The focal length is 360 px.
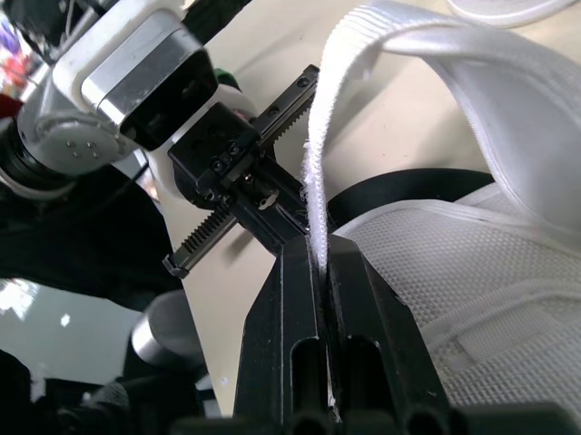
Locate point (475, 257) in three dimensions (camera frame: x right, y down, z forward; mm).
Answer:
(55, 11, 105)

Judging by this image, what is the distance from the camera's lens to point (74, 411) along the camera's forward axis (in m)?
0.300

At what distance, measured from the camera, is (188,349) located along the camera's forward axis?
0.377m

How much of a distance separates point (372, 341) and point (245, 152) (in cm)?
10.8

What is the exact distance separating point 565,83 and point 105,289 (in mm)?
908

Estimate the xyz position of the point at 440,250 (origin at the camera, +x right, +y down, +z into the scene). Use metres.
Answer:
(0.045, 0.009, 0.108)

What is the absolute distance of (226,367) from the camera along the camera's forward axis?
7.56 inches

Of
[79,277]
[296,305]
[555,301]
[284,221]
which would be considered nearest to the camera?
[296,305]

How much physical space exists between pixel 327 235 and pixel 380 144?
119 millimetres

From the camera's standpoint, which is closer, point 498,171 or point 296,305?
point 296,305

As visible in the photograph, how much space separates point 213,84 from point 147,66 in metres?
0.035

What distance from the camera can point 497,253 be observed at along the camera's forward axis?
0.347 feet

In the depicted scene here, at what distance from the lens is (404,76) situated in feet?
0.657

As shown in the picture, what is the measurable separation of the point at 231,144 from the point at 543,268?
0.389ft

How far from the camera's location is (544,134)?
9.4 cm

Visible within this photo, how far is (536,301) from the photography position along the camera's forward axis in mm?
96

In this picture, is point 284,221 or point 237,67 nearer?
point 284,221

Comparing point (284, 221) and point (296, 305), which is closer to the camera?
point (296, 305)

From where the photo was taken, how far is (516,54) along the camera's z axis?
0.251 ft

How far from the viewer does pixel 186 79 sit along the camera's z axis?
0.381ft

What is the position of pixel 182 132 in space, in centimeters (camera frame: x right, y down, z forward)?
(-4.7, -3.8, 15.4)

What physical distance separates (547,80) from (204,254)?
0.160 m

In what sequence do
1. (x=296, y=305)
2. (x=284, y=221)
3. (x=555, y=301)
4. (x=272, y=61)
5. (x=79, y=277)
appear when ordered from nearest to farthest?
(x=296, y=305) → (x=555, y=301) → (x=284, y=221) → (x=272, y=61) → (x=79, y=277)
